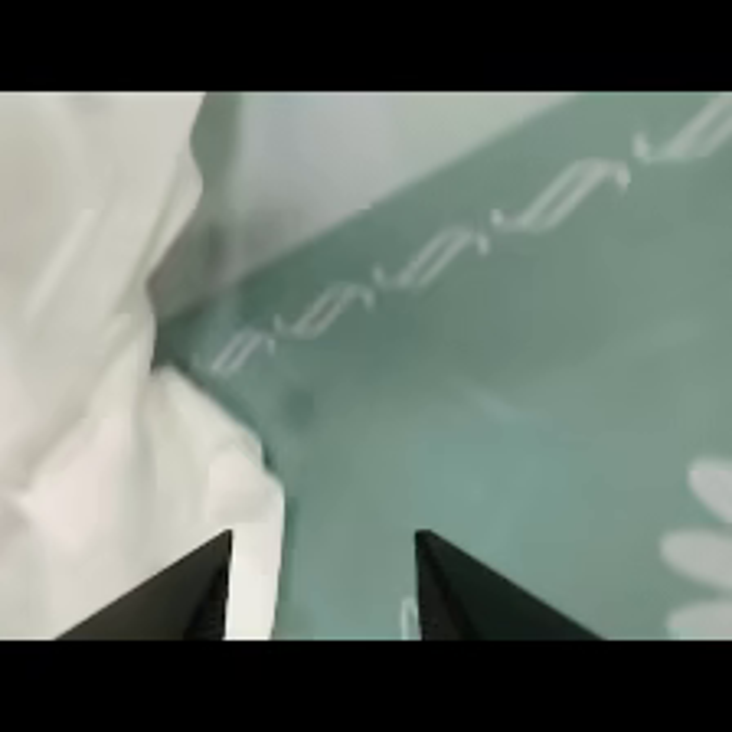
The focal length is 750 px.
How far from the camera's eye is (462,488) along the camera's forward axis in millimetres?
223

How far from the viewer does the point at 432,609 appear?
177 mm

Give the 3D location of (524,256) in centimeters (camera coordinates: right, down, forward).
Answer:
(5.4, -3.9, 19.5)

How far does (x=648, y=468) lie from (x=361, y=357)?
0.09m

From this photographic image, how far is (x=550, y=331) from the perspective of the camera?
0.20 m

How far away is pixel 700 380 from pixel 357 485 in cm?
10.3

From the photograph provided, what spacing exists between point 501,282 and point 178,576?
112 millimetres

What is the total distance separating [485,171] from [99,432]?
0.17 m

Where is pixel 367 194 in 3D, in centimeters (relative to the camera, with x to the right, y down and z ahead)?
(1.4, -5.9, 21.0)

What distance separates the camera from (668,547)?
200 millimetres

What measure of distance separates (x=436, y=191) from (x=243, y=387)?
90 millimetres

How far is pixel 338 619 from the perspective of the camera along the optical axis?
0.851ft

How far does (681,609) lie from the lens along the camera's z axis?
20.4 cm

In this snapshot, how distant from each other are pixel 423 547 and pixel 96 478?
0.15 m

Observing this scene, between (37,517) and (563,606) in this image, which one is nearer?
(563,606)

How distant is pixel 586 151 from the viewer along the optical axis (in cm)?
18.2

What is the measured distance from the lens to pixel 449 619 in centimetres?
16.5

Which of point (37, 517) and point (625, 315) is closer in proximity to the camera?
point (625, 315)

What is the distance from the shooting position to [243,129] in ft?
0.72

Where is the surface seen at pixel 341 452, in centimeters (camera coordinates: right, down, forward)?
(0.8, 1.5, 23.8)
